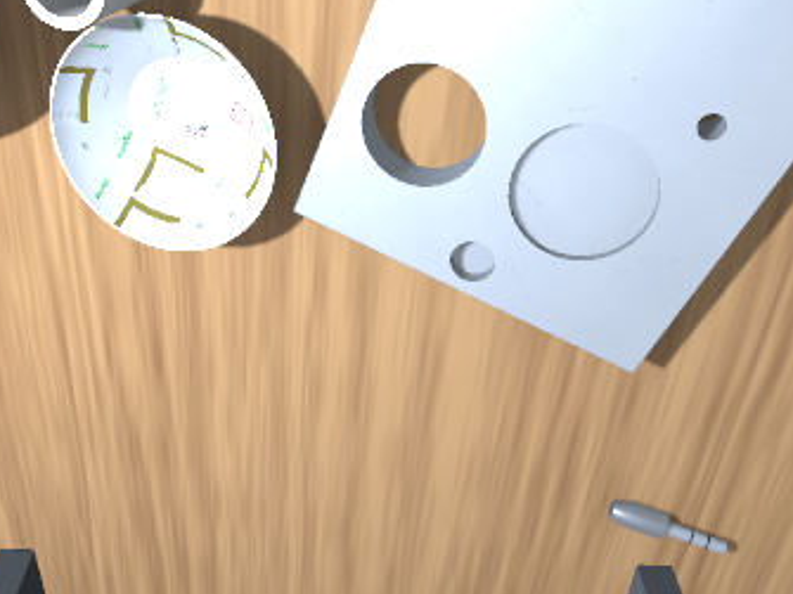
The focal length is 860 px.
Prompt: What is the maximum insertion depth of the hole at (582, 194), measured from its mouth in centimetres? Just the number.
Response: 0.4

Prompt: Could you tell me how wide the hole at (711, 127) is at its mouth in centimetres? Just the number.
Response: 1.0

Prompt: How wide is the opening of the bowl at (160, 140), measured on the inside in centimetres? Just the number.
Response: 9.4

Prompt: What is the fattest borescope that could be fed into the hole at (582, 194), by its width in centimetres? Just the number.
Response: 5.4

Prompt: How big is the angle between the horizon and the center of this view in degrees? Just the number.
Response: 59

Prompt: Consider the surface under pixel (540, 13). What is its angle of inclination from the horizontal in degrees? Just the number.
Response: 0

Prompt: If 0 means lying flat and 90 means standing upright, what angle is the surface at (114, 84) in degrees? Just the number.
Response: 44

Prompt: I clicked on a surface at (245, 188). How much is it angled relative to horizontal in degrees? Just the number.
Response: 48

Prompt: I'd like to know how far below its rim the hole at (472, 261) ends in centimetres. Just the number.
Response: 0.7

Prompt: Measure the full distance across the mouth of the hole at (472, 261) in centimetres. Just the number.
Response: 1.8

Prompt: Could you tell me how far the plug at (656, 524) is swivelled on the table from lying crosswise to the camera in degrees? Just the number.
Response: 15

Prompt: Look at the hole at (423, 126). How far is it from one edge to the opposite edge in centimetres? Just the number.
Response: 4.7

